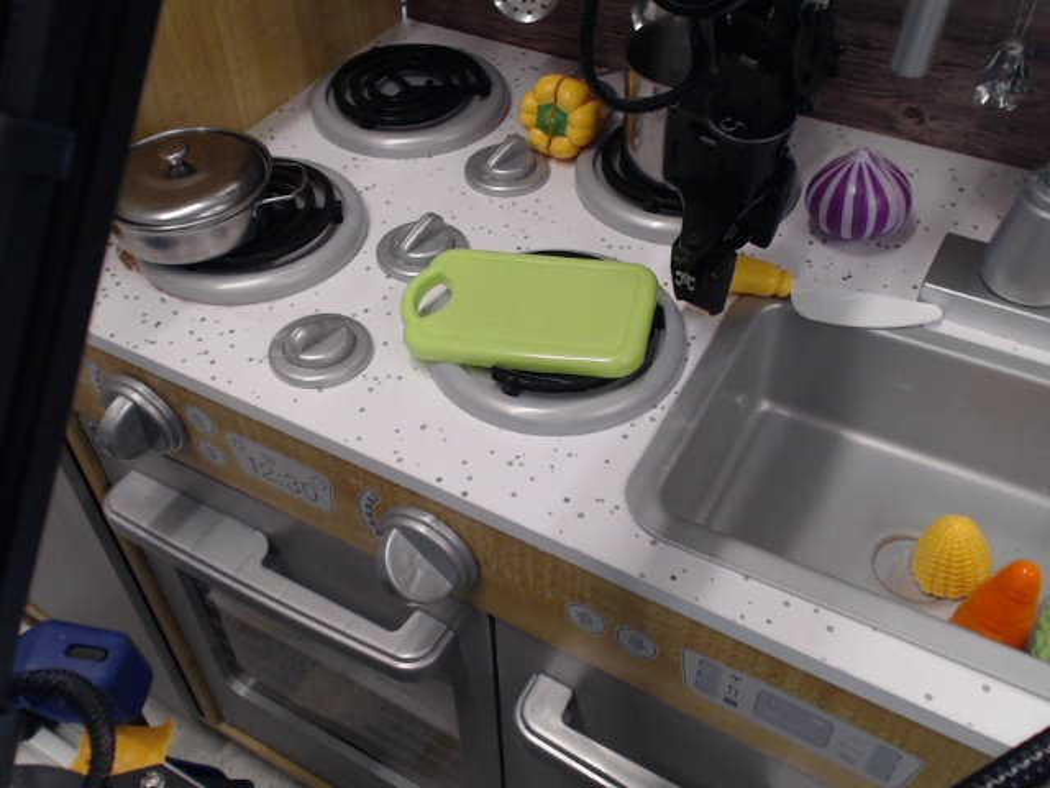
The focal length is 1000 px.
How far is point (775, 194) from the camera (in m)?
0.514
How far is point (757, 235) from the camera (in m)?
0.544
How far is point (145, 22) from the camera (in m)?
0.159
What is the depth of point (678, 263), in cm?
49.1
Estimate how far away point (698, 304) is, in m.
0.522
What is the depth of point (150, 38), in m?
0.161
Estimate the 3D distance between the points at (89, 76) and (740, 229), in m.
0.437
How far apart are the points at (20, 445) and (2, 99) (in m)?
0.058
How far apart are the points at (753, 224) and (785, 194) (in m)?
0.028
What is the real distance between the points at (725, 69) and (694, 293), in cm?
12.5
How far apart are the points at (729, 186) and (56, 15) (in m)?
0.364
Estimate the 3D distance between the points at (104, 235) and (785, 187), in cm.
40.4
